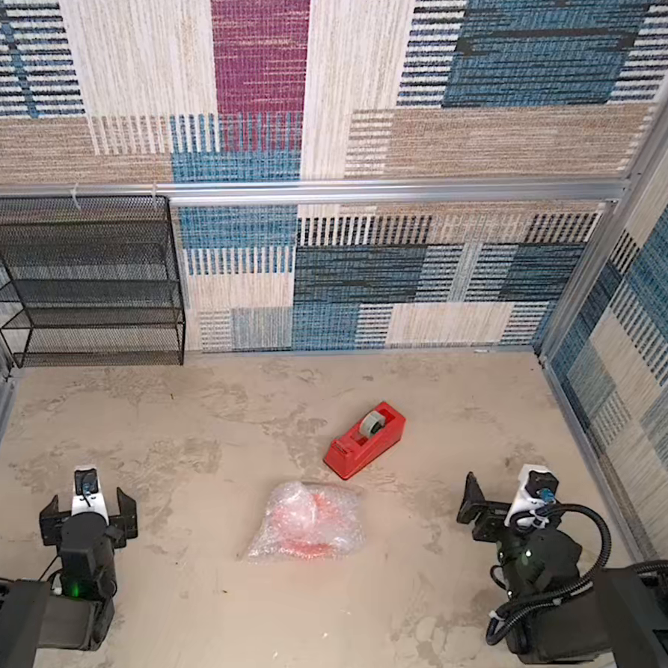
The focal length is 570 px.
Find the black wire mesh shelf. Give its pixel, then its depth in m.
(75, 281), 1.118 m
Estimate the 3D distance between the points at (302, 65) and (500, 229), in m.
0.478
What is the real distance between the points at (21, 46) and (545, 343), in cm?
111.8
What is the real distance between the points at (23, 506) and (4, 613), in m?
0.570
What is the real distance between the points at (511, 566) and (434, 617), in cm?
16.9
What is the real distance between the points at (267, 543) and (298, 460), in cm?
21.8
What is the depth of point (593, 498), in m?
1.018
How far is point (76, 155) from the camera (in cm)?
91.6
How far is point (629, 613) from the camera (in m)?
0.484
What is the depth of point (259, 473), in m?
1.036
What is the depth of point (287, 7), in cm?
75.8
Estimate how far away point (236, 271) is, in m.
1.115
